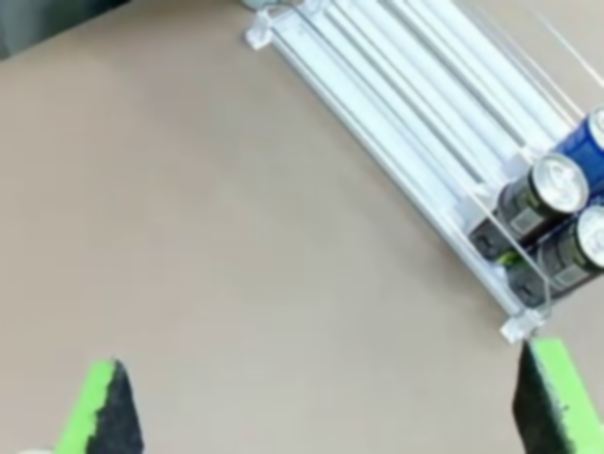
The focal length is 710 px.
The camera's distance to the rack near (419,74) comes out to 69.3 centimeters.
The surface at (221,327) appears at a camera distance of 54.8 centimeters.
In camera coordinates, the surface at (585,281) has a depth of 54.4 centimeters.
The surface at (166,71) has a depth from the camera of 62.1 centimeters.
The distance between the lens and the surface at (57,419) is 48.7 centimeters.
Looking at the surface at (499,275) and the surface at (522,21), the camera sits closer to the surface at (499,275).
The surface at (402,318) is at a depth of 59.3 centimeters.
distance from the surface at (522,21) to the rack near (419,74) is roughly 18.5 centimeters
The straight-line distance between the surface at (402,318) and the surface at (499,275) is 10.5 centimeters.
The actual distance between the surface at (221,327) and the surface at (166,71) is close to 24.0 centimeters.
